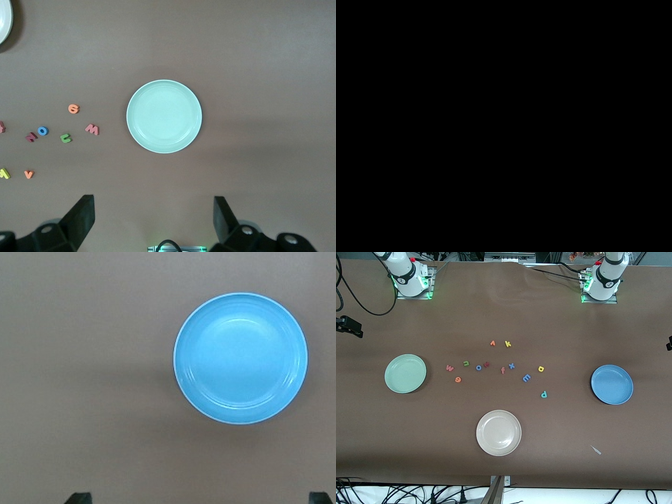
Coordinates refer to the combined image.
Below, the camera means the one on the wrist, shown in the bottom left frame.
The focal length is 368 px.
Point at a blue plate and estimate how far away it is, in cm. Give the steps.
Location: (240, 358)
Edge pixels: (173, 358), (307, 358)
Size in the image = 307 - 173 = 134 px
True size ≈ 19.9 cm
Distance from the camera = focal length · true size / size in the image = 368 · 19.9 / 134 = 54.7 cm
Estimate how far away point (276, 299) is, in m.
0.55
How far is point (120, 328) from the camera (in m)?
0.56
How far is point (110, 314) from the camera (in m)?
0.55
